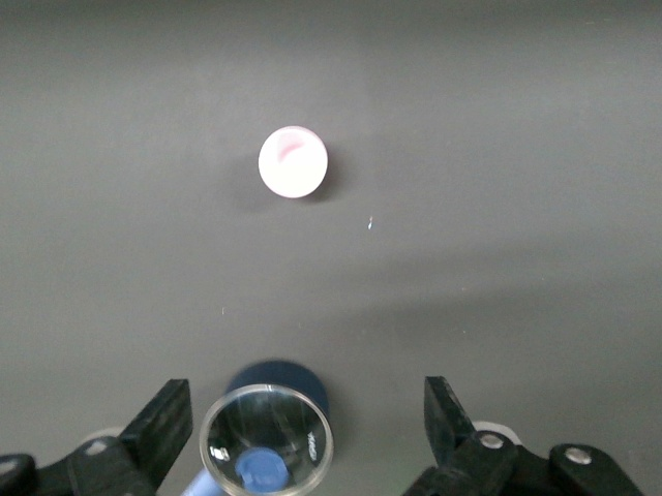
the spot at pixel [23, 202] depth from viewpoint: 20.8 inches
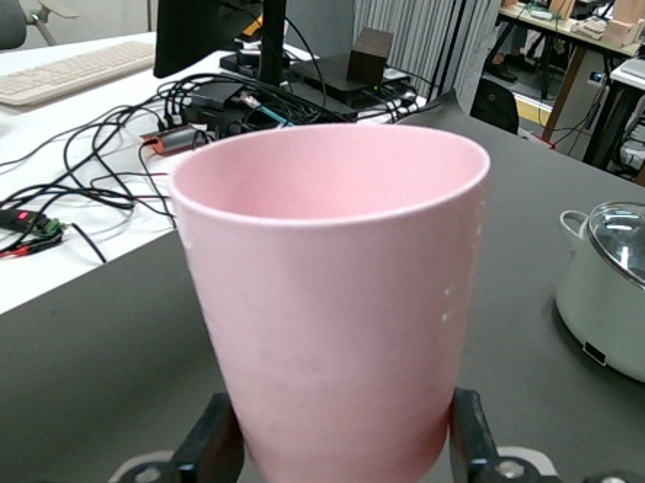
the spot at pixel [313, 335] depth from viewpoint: 4.1 inches
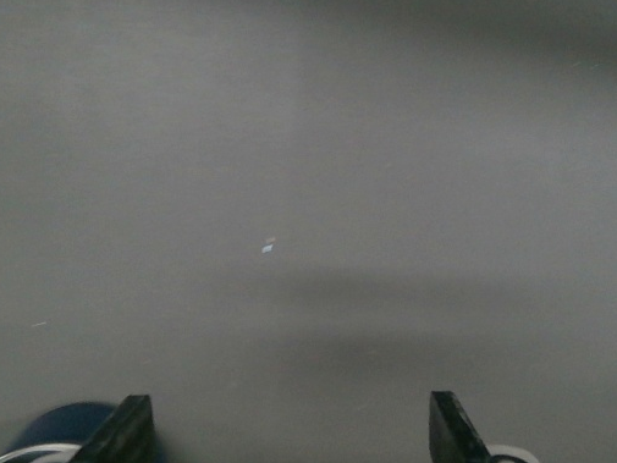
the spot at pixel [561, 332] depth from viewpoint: 21.3 inches
